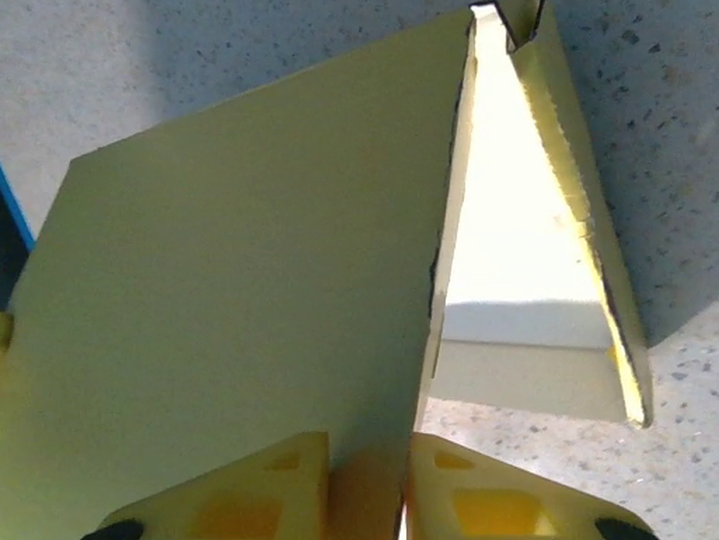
Of the surface at 330,382 and the broad panel near 230,282, the one with the larger depth is the broad panel near 230,282.
The surface at 676,348 sits 19 centimeters from the camera.
The distance between the lens and the surface at 196,370 is 13 centimeters.
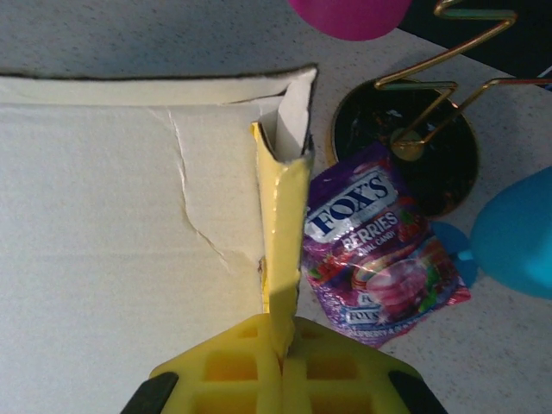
Of the surface at 360,214 and the surface at 530,17, the one with the larger depth is the surface at 530,17.
The surface at 366,32 sits 20 centimeters from the camera.
The distance between the lens and the surface at 80,372 is 11 centimeters.
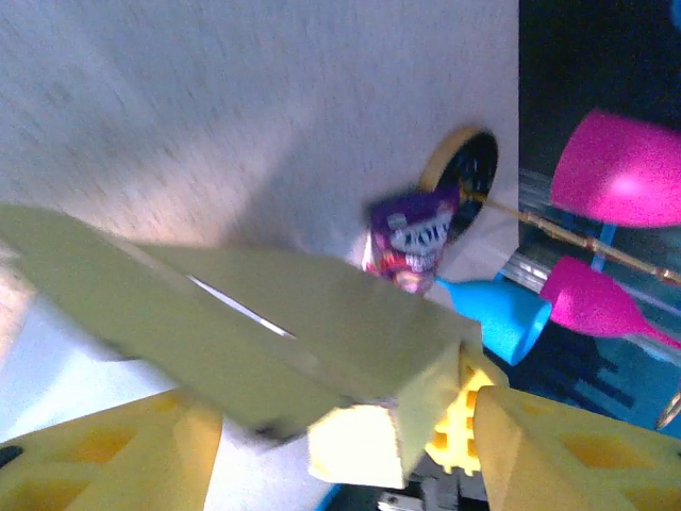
Of the surface at 553,431 and the blue cup near 495,313, the one with the larger depth is the blue cup near 495,313.
The purple snack packet near 410,240 sits 44 centimeters from the camera.
The distance between the lens and the surface at 210,226 is 30 centimeters.
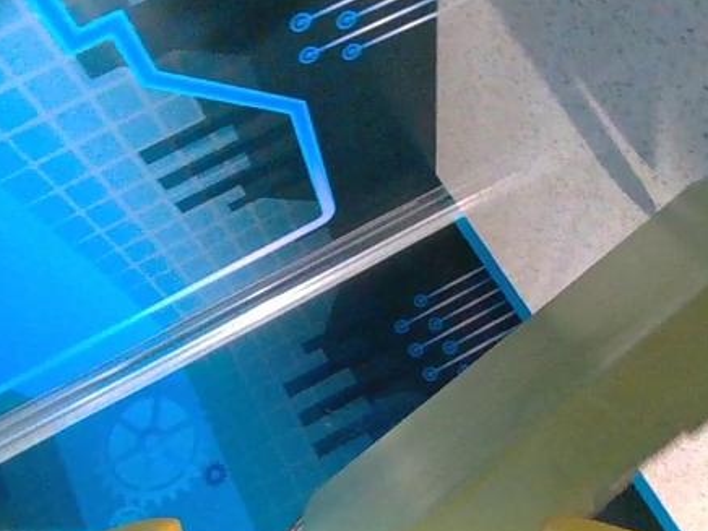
Of the surface at 569,132 and the surface at 319,252, the one with the larger depth is the surface at 319,252.
The surface at 90,114 sits 51 centimeters from the camera.
The distance between the lens and the surface at 538,297 is 69 centimeters.
